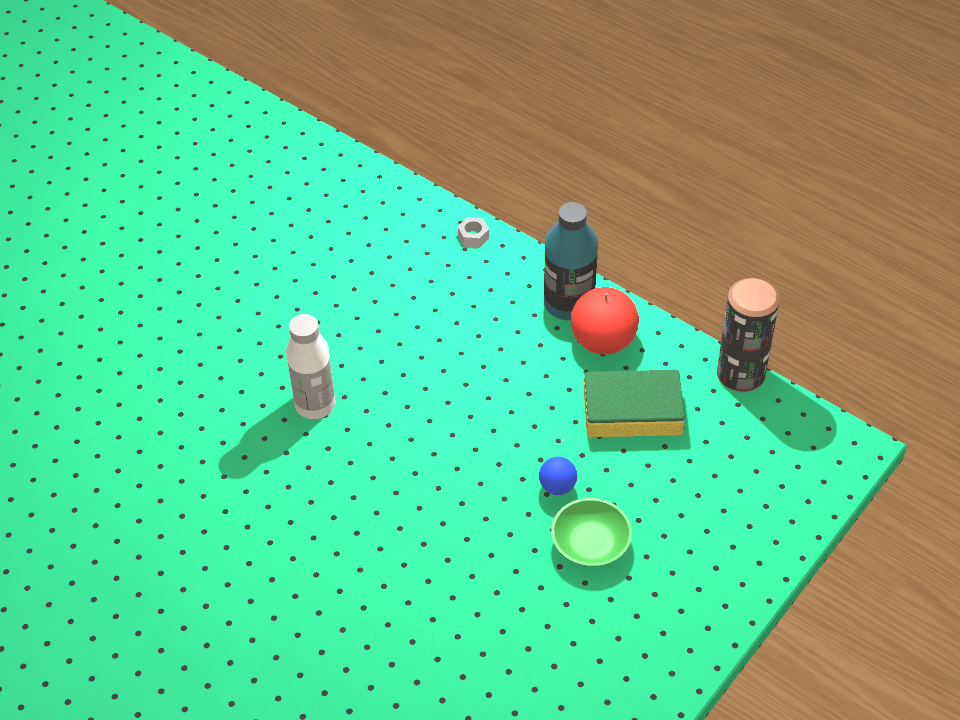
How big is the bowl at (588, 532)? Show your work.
Real size ≈ 8.1 cm
Opposite edges: (551, 532), (631, 532)
Size in pixels = 631 − 551 = 80 px
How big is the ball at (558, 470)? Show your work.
Real size ≈ 3.8 cm
Opposite edges: (558, 457), (558, 494)
Size in pixels = 494 − 457 = 37 px
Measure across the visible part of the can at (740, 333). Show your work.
Real size ≈ 5.1 cm
Opposite edges: (723, 331), (771, 339)
Size in pixels = √((771 − 723)² + (339 − 331)²) = 49 px
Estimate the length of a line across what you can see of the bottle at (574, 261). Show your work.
Real size ≈ 5.6 cm
Opposite edges: (545, 260), (596, 262)
Size in pixels = √((596 − 545)² + (262 − 260)²) = 51 px
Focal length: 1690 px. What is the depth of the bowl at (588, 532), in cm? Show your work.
Depth = focal length × real size / size in pixels = 1690 × 8.1 / 80 = 171.1 cm
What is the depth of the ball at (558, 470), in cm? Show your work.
Depth = focal length × real size / size in pixels = 1690 × 3.8 / 37 = 173.6 cm
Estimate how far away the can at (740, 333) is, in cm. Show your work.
Depth = focal length × real size / size in pixels = 1690 × 5.1 / 49 = 175.9 cm
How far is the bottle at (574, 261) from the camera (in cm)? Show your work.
Depth = focal length × real size / size in pixels = 1690 × 5.6 / 51 = 185.6 cm
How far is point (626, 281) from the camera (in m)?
2.989
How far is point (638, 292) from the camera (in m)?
2.972
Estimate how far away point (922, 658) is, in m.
2.511
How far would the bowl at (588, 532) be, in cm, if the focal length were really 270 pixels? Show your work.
Depth = focal length × real size / size in pixels = 270 × 8.1 / 80 = 27.3 cm
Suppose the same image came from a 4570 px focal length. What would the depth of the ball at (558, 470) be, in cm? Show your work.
Depth = focal length × real size / size in pixels = 4570 × 3.8 / 37 = 469.4 cm
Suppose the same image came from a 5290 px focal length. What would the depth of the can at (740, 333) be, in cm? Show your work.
Depth = focal length × real size / size in pixels = 5290 × 5.1 / 49 = 550.6 cm
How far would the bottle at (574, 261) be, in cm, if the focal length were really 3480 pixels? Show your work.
Depth = focal length × real size / size in pixels = 3480 × 5.6 / 51 = 382.1 cm
